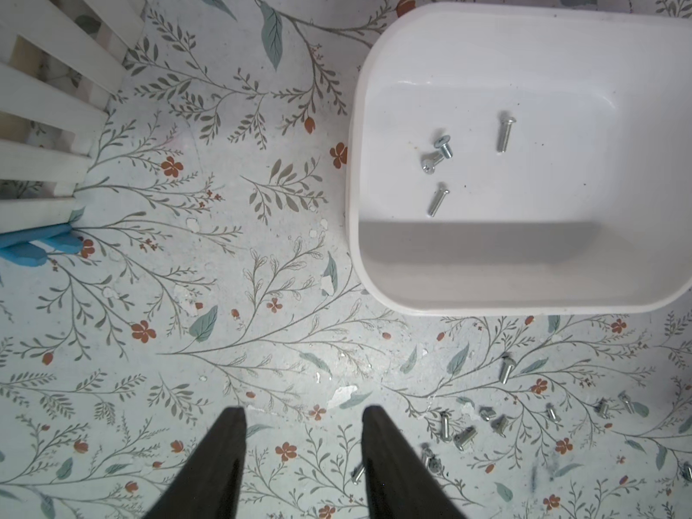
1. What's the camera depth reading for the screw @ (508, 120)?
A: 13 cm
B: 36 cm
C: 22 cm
C
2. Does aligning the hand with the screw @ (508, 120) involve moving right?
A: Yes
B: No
A
